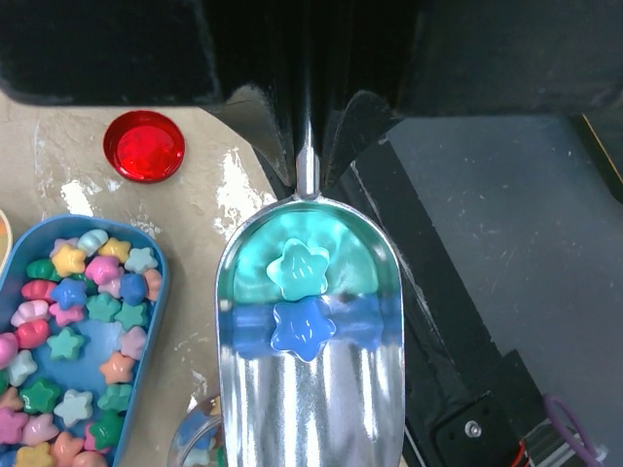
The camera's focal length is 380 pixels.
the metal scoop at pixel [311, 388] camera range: 11cm.
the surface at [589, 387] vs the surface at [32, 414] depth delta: 11cm.
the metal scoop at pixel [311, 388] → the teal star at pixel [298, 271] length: 3cm.
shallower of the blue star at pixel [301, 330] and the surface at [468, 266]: The blue star at pixel [301, 330].
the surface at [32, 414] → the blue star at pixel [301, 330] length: 25cm.
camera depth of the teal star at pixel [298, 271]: 12cm.
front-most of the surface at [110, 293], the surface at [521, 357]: The surface at [110, 293].
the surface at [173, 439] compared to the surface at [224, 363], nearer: The surface at [224, 363].
